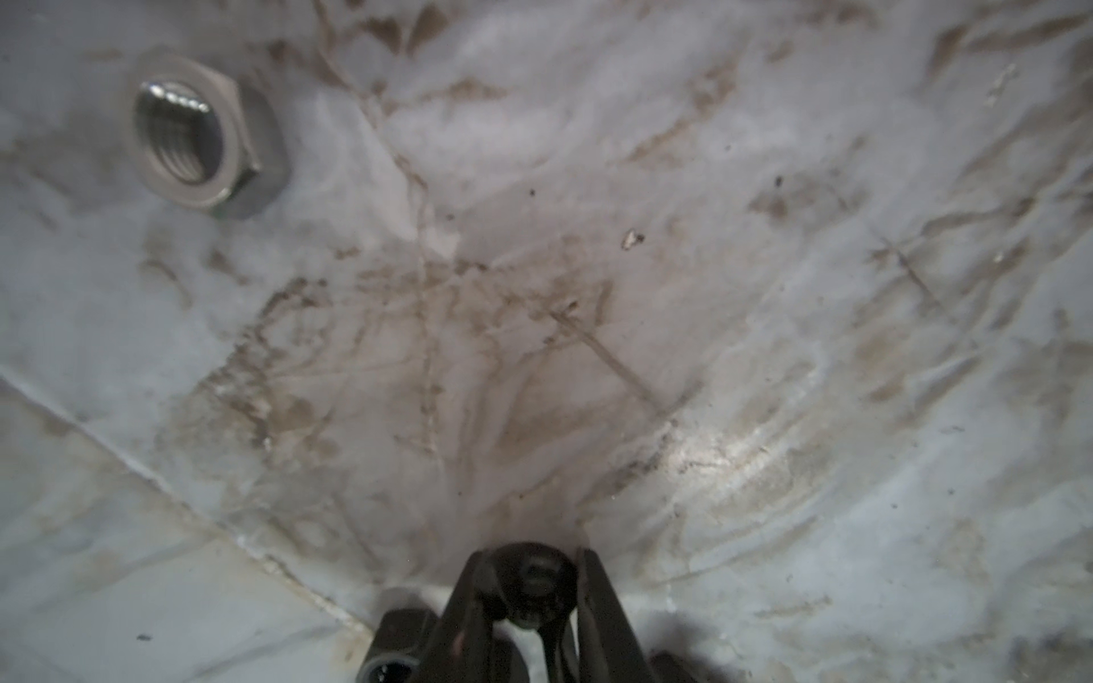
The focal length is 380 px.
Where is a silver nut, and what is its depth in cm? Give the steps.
Location: (199, 124)
Opposite edges: (174, 201), (231, 78)
Size in pixels = √((231 − 174)² + (201 − 78)²) = 136 px
Actual size ≈ 2.2 cm
Depth = focal length × actual size / size in pixels = 380 × 2.2 / 136 = 6.1 cm
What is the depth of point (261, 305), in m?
0.081
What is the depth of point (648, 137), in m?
0.069
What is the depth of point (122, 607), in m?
0.108
